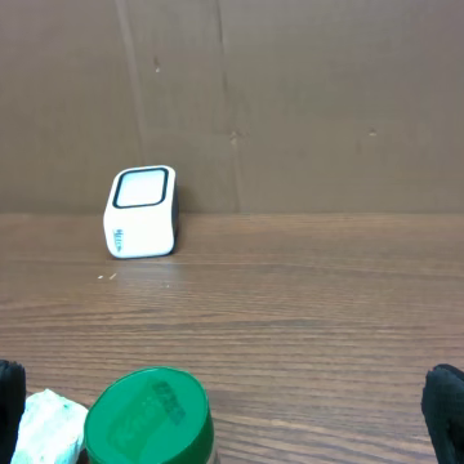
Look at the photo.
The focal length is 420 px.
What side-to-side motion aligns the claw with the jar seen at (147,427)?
Left by 4 cm.
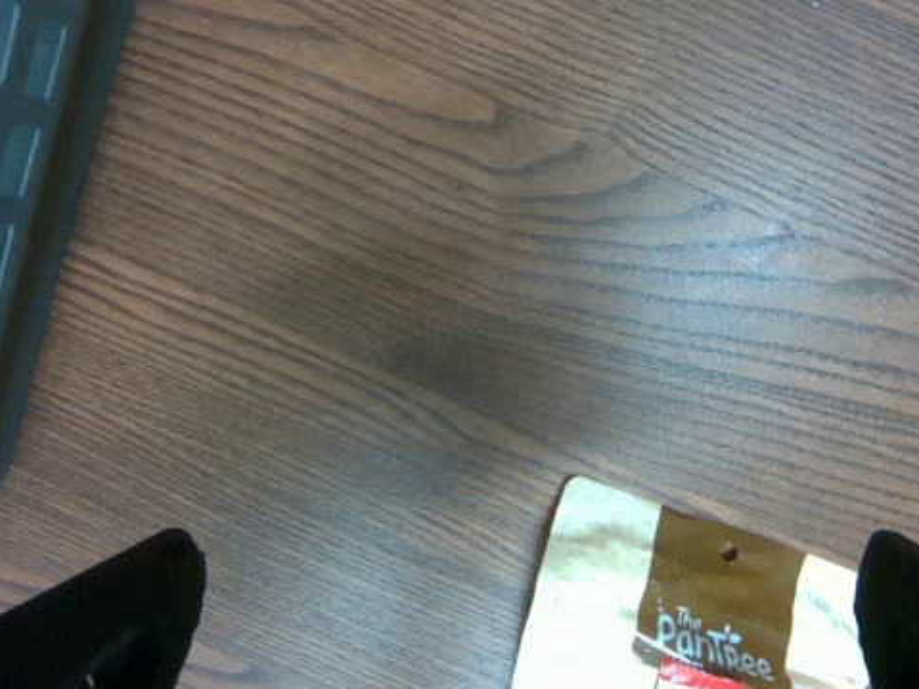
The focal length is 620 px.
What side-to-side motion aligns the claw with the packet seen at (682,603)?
Right by 7 cm.
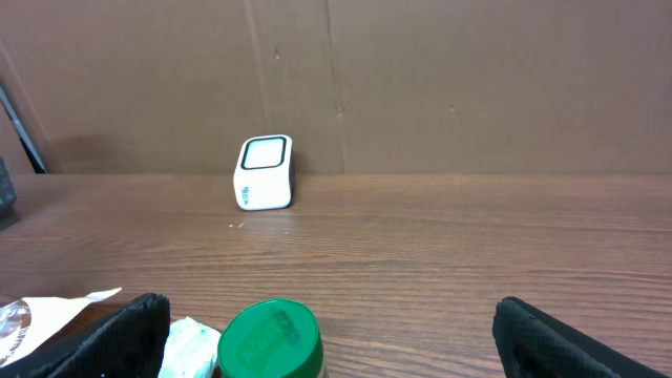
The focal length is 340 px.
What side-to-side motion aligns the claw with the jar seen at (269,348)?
Left by 4 cm.
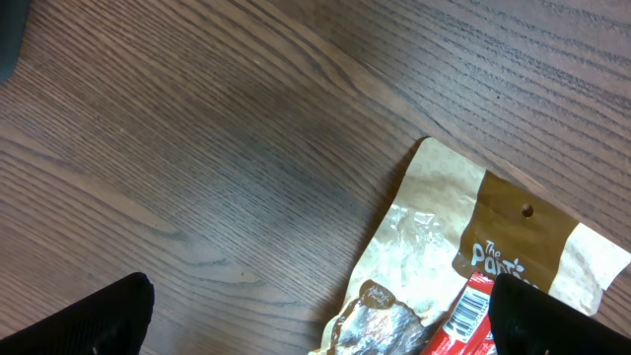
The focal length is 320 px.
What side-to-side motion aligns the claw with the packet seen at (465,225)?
Right by 9 cm.
